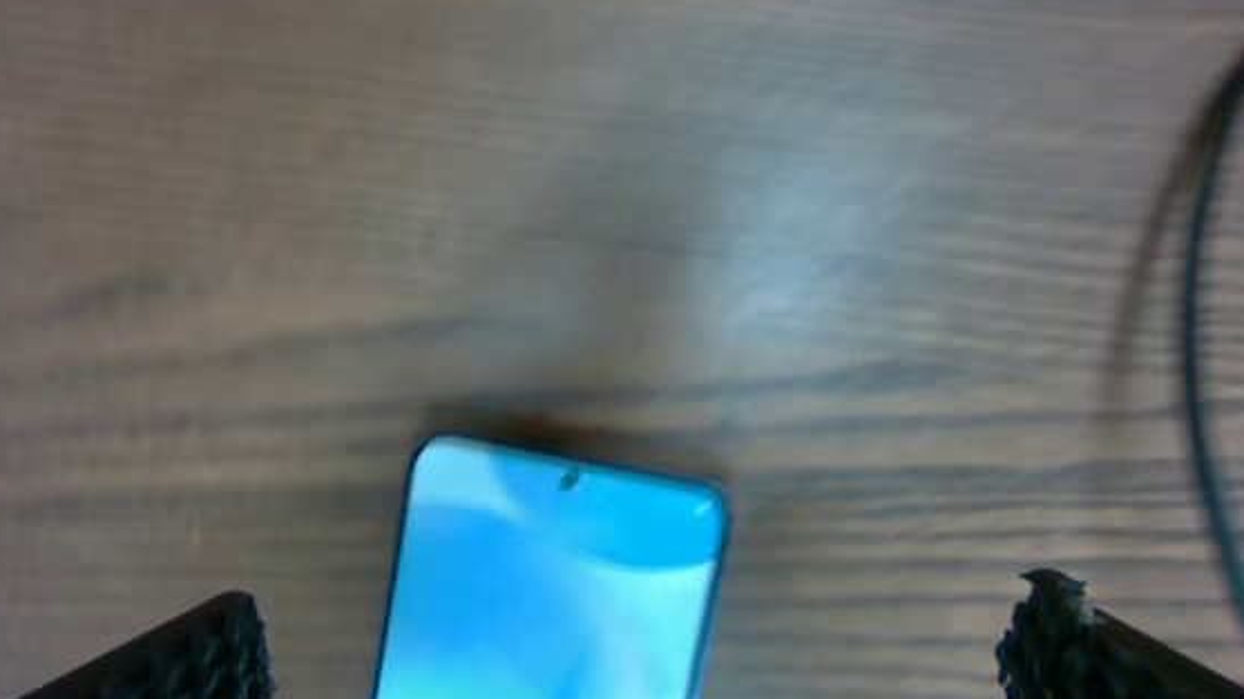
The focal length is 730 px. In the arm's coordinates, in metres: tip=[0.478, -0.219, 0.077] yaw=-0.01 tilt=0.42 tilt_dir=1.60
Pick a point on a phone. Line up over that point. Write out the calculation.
Phone: pixel (557, 550)
Where the gripper would land: (616, 515)
Error right in the picture ~ -0.014 m
Error up in the picture ~ -0.008 m
Picture right, in the arm's axes = (cos(yaw), sin(yaw)) = (cos(-0.01), sin(-0.01)) = (1.000, -0.010)
Picture up, in the arm's axes = (-sin(yaw), cos(yaw)) = (0.010, 1.000)
Move = error right * picture right + error up * picture up = -0.014 * (1.000, -0.010) + (-0.008) * (0.010, 1.000) = (-0.014, -0.008) m
Goal = tip + move = (0.478, -0.219) + (-0.014, -0.008) = (0.464, -0.227) m
Distance to move = sqrt((-0.014)**2 + (-0.008)**2) = 0.016 m
Lined up to begin with (within 0.02 m)? 0.016 < 0.02, so yes
